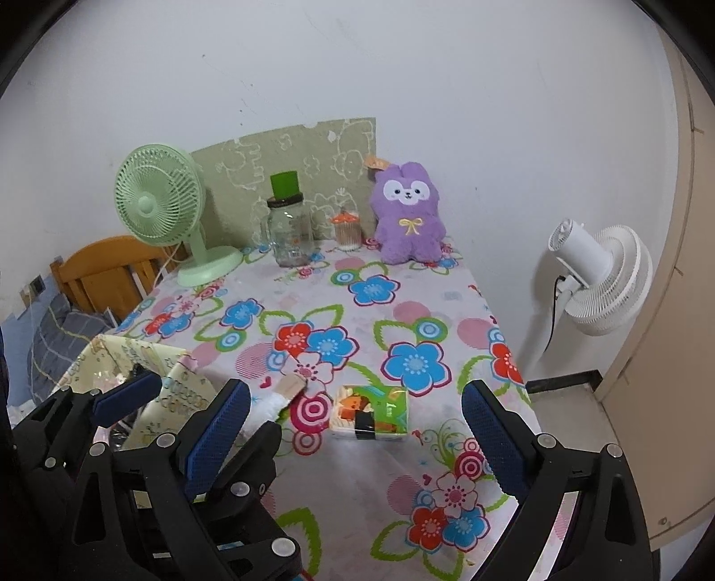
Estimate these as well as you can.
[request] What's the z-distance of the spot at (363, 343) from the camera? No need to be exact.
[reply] 35 centimeters
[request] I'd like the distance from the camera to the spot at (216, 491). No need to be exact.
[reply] 7 centimeters
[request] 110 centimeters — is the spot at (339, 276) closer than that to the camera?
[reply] Yes
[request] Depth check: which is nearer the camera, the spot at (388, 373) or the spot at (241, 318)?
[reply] The spot at (388, 373)
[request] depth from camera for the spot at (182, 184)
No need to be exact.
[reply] 38 centimeters
